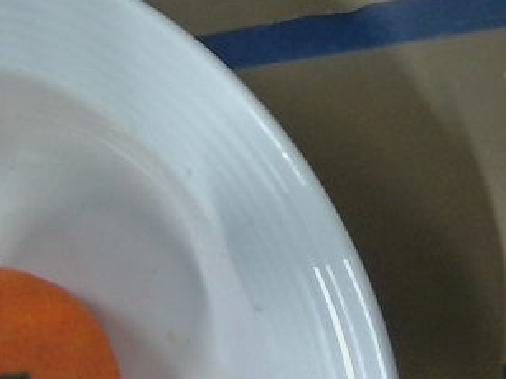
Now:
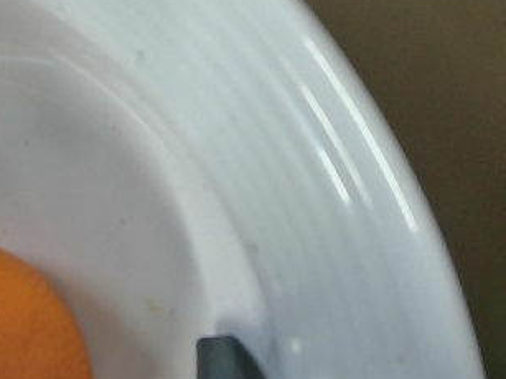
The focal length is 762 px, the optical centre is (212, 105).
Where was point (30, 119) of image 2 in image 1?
[51, 173]
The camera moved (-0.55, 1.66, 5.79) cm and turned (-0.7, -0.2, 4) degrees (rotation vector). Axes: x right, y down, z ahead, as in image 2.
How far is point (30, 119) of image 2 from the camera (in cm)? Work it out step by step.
Same point in image 1: (51, 173)
Lens distortion: small
Corrected for the turn = (51, 173) rotated by (0.7, 0.2, -4) degrees = (59, 175)
Disparity in y = 175 − 119 = 56 px
Pixels from centre = 175 − 105 = 70 px
Depth = (focal length × move down − pixels from centre × move ahead) ÷ disparity = (762 × 1.66 − 70 × 5.79) ÷ 56 = (1264.92 − 405.3) ÷ 56 = 859.62 ÷ 56 = 15.4 cm
